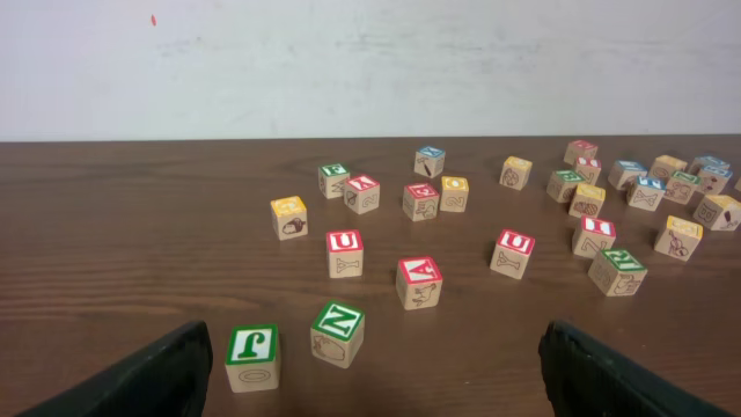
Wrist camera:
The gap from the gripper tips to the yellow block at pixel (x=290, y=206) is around thirty centimetres.
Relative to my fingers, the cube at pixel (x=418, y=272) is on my right.
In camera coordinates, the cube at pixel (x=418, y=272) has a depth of thirty-one centimetres.
